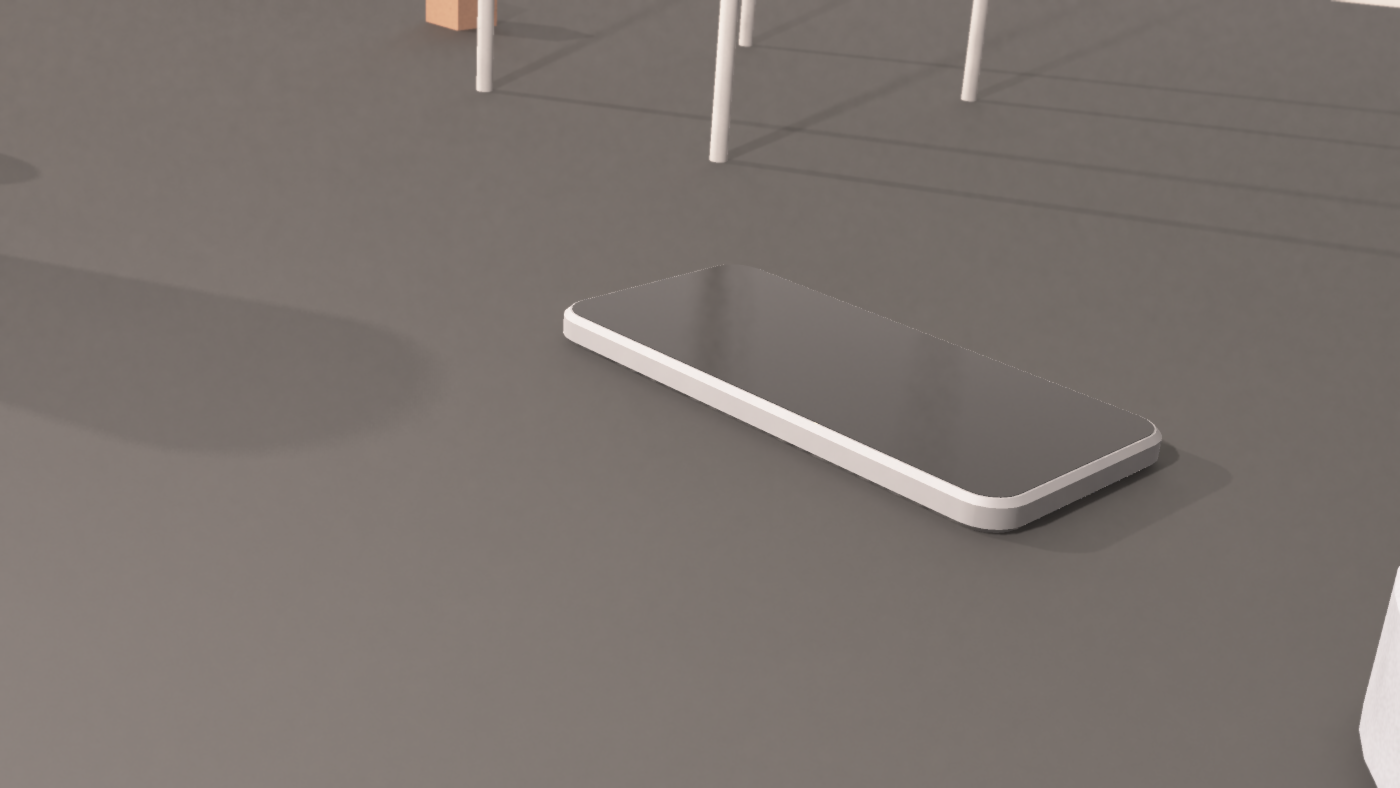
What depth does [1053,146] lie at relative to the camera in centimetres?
67.1

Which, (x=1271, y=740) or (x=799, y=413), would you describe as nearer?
(x=1271, y=740)

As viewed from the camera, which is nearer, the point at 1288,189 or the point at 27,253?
the point at 27,253

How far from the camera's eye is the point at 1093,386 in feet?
1.460

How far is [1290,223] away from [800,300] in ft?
0.724

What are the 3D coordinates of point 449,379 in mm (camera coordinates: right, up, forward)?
(-61, 4, 421)

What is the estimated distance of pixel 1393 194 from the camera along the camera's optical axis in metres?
0.640

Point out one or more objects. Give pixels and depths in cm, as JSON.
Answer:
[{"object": "phone", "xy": [869, 394], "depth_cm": 40.9}]

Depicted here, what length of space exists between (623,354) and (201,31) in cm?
40.9

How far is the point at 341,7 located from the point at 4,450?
497 mm

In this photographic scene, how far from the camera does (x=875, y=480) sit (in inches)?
14.96

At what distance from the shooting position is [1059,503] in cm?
37.4

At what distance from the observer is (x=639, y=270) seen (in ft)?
1.655

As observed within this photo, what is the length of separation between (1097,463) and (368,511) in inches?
6.22

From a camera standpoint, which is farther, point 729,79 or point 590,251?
point 729,79

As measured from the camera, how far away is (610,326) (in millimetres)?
438

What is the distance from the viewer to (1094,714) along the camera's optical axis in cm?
30.3

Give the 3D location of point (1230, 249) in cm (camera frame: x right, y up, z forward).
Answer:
(17.2, 4.7, 56.3)
